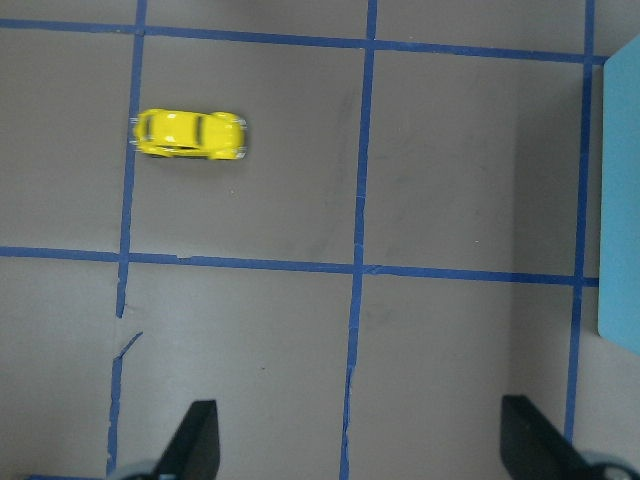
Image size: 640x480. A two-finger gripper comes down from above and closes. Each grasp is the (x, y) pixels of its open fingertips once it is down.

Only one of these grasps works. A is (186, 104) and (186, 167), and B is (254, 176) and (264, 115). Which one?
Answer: A

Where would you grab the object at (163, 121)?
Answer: [[187, 167], [191, 105]]

